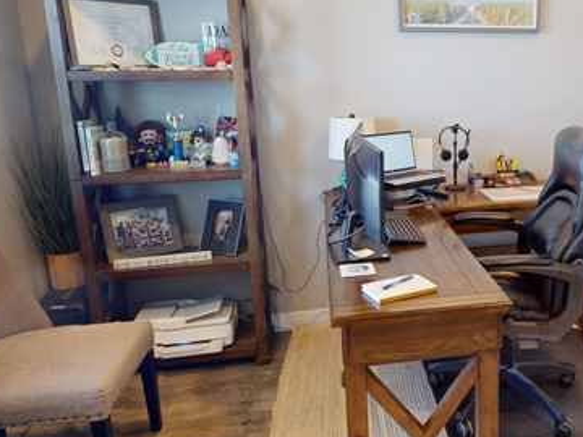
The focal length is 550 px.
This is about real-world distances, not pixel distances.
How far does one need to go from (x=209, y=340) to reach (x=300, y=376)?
48 centimetres

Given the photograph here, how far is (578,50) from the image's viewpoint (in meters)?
2.69

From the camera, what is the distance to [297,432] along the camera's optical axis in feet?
7.49

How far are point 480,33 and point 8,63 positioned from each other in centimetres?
214

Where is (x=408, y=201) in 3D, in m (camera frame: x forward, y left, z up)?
(2.61, -0.60, 0.08)

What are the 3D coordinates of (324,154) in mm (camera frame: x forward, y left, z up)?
(2981, -229, 341)

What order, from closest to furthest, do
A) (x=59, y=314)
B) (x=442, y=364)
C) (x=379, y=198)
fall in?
(x=379, y=198) → (x=442, y=364) → (x=59, y=314)

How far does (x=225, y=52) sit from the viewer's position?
2.76 meters

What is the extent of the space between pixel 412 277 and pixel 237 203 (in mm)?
1556

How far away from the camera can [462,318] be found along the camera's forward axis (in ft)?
4.84

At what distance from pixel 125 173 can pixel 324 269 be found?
1.06 m

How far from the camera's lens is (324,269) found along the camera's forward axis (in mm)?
3135

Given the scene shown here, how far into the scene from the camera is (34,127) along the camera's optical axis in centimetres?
306

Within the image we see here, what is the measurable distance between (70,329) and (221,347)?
77 cm

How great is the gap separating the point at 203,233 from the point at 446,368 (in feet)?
4.70

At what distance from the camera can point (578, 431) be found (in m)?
1.92

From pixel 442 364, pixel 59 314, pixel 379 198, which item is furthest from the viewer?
pixel 59 314

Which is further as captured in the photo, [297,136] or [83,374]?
[297,136]

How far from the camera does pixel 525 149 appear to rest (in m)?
2.88

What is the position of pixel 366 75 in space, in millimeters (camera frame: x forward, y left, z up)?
(2862, -431, 750)

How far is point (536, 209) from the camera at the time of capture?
2.28 meters

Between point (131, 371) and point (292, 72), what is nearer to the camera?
point (131, 371)

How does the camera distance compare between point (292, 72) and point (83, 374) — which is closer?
point (83, 374)
